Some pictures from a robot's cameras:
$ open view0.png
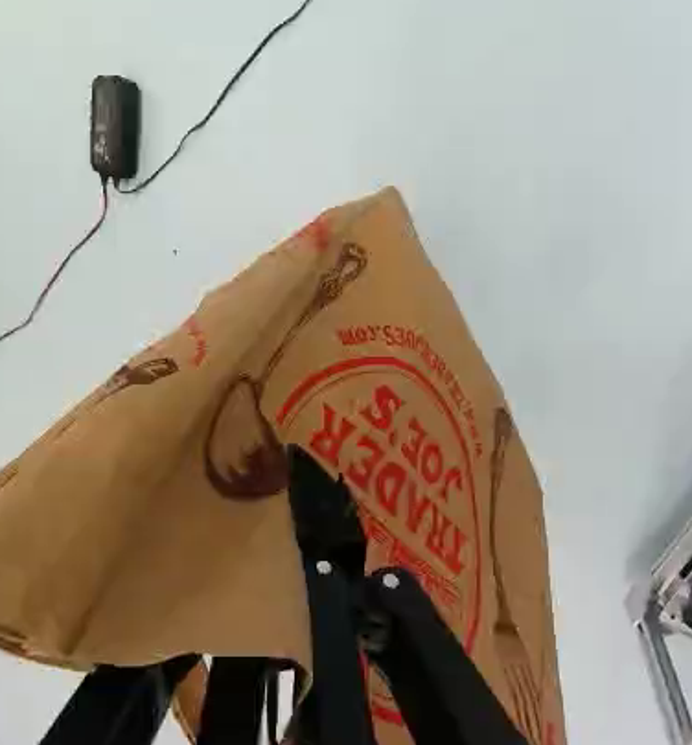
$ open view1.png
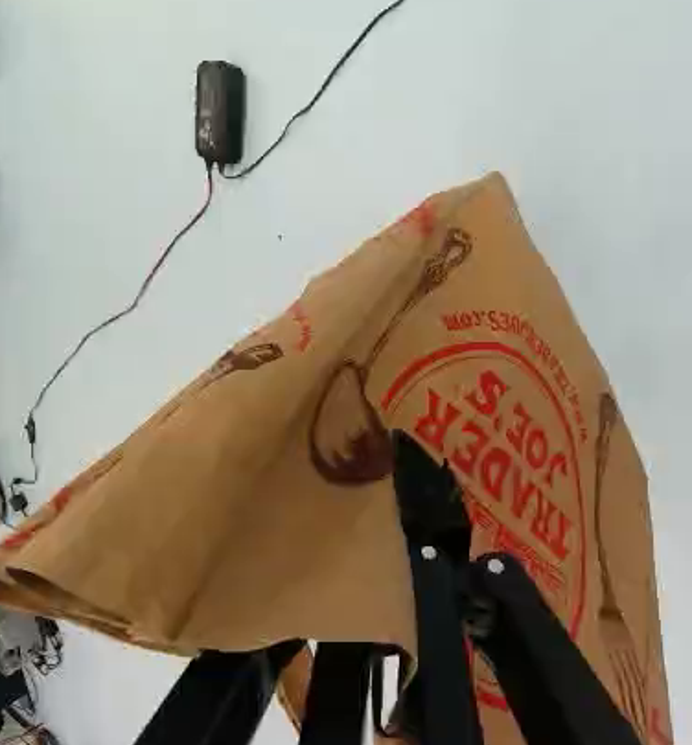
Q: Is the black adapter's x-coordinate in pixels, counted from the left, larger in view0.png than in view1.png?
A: no
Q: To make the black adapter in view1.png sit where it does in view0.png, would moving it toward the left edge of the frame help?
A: yes
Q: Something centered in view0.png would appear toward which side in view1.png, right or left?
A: right
